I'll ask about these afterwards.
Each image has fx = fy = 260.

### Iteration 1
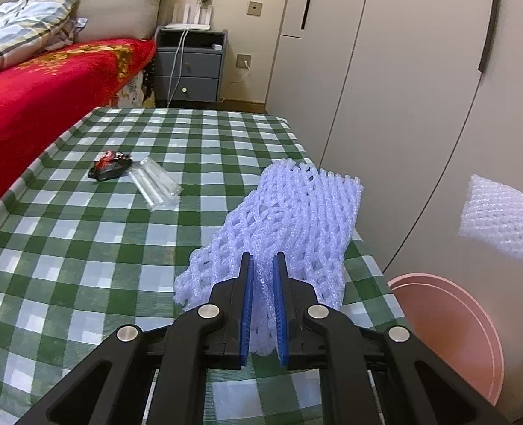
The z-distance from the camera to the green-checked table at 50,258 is 205 mm.
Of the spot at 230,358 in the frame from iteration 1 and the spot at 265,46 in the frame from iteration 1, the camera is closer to the spot at 230,358 in the frame from iteration 1.
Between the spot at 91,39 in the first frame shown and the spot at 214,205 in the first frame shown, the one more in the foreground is the spot at 214,205 in the first frame shown.

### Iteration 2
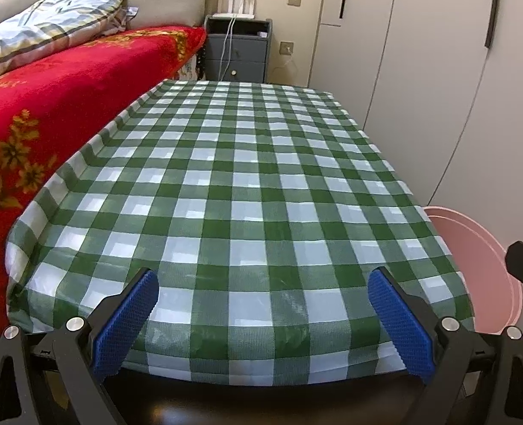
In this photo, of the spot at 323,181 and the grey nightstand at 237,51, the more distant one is the grey nightstand at 237,51.
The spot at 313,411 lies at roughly 166 mm from the camera.
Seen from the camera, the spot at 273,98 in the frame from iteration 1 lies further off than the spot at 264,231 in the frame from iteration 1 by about 1253 mm.
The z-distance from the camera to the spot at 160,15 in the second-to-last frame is 993 mm.
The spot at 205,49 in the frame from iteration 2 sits 1100 mm from the camera.
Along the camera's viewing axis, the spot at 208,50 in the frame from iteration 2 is 1118 mm out.
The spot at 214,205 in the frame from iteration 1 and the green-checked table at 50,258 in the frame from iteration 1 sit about 209 mm from each other.
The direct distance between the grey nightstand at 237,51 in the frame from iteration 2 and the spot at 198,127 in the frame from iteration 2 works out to 982 mm.
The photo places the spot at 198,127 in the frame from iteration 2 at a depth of 424 mm.
